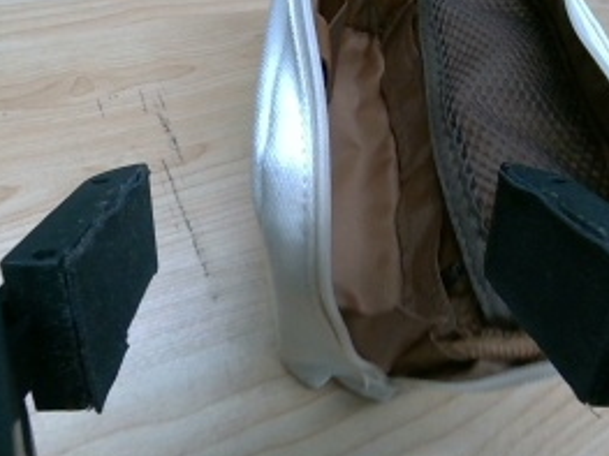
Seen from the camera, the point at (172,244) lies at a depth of 20.1 centimetres.
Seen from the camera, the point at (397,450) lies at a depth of 16.8 centimetres.
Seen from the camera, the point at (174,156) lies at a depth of 22.8 centimetres.
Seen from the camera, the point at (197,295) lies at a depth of 18.9 centimetres.
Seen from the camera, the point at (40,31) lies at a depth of 26.5 centimetres.
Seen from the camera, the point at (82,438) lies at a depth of 15.5 centimetres.
